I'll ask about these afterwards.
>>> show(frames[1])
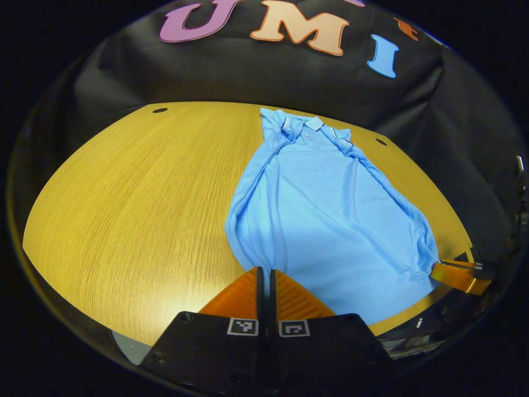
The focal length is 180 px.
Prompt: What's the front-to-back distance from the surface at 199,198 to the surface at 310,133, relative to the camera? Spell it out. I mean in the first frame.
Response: eight inches

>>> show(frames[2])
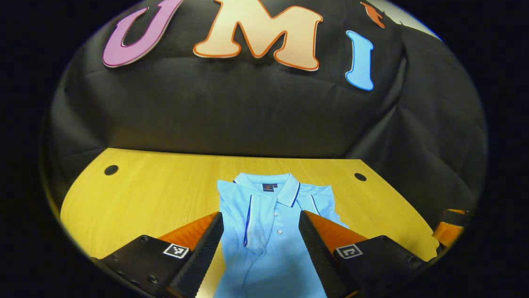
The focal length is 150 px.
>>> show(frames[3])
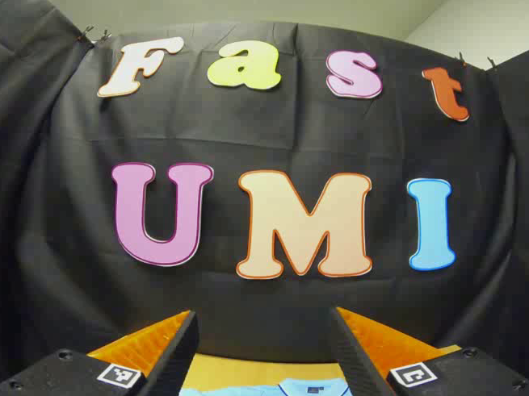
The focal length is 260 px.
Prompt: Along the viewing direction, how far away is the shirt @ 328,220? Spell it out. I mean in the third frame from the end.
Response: eight inches

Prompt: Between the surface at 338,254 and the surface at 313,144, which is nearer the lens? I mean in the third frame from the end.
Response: the surface at 338,254

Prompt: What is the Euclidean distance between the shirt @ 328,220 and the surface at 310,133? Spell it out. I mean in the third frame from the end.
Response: twelve inches

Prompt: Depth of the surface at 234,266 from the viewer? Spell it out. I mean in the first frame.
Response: six inches

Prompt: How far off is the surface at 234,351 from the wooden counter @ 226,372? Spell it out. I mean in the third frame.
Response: three inches

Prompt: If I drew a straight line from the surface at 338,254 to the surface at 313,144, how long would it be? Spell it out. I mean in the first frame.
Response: eleven inches

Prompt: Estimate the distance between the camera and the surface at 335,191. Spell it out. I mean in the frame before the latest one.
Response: fourteen inches

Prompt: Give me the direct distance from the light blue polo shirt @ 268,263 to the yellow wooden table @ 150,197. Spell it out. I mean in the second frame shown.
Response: eleven inches

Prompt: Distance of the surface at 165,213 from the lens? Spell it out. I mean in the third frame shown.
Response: twenty-five inches

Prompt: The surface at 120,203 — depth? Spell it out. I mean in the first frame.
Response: seven inches

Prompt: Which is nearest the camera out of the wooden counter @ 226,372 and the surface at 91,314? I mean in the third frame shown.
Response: the wooden counter @ 226,372

